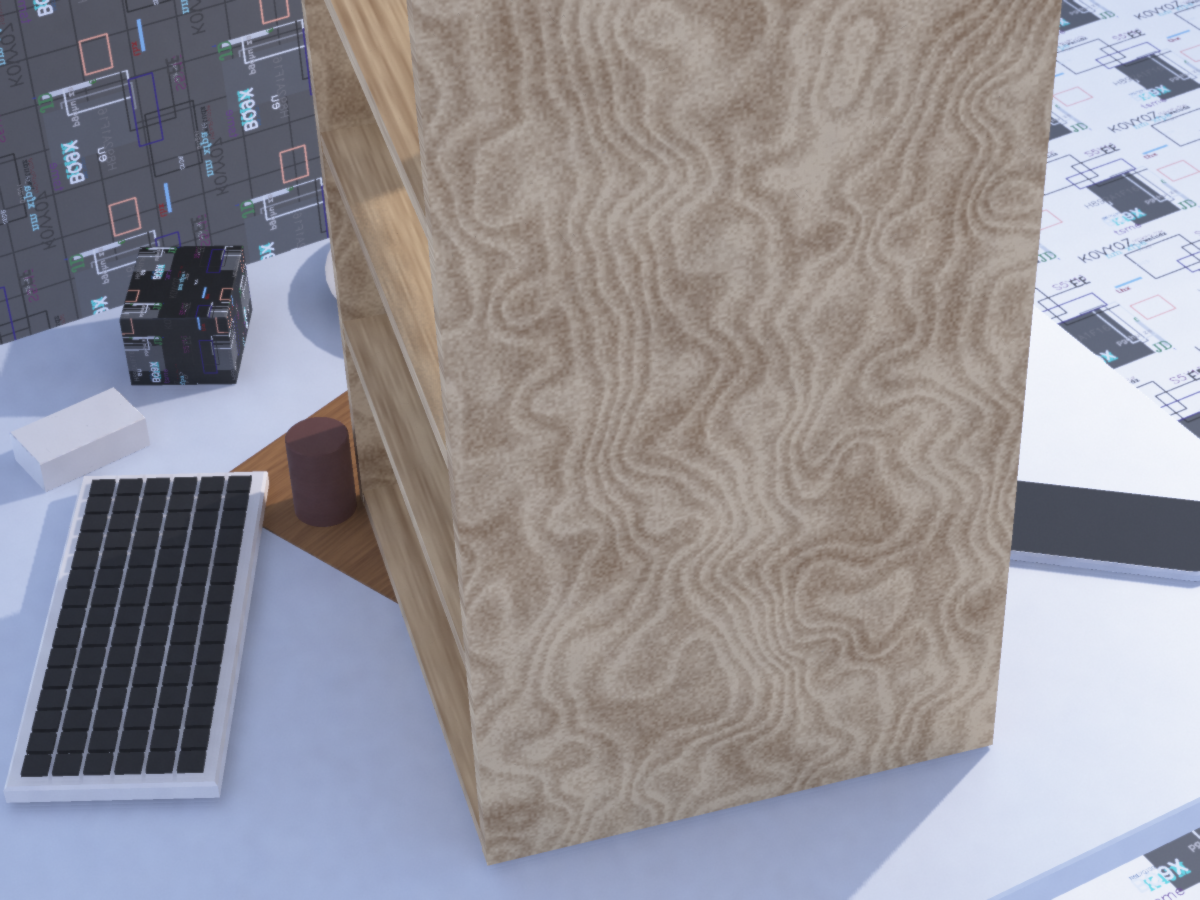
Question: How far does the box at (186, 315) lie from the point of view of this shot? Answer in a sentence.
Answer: The z-distance from the camera to the box at (186, 315) is 1.82 metres.

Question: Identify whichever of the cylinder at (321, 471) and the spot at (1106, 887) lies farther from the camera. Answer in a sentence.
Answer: Looking at the cylinder at (321, 471) and the spot at (1106, 887), the one further back is the spot at (1106, 887).

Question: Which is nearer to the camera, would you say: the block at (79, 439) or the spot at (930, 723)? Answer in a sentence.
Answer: Of the block at (79, 439) and the spot at (930, 723), the one in front from the camera's view is the spot at (930, 723).

